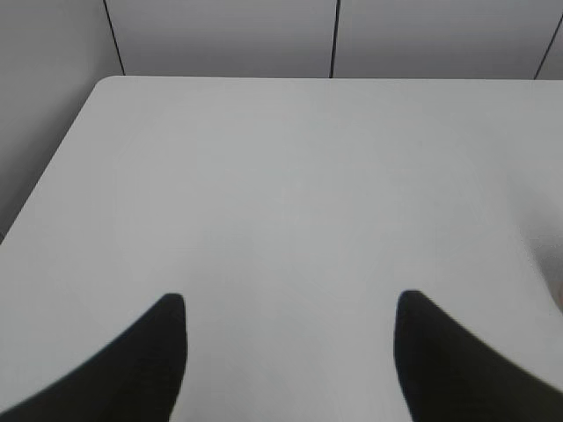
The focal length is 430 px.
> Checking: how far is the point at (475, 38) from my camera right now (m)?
Maybe 0.744 m.
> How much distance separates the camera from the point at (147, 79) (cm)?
The camera is 71.1 cm from the point at (147, 79).
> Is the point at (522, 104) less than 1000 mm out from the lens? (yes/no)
yes
